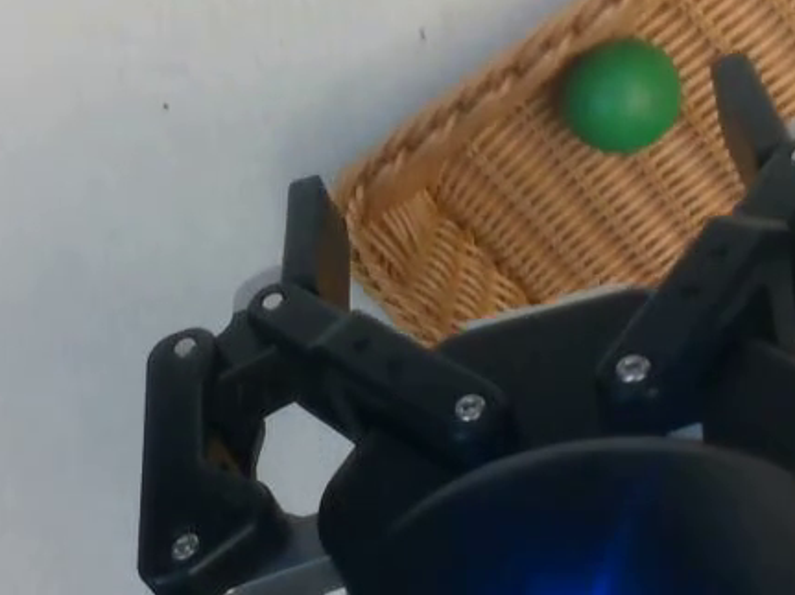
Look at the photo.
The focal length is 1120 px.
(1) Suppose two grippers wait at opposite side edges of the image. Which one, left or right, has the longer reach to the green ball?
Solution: left
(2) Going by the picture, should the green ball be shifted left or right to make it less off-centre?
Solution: left
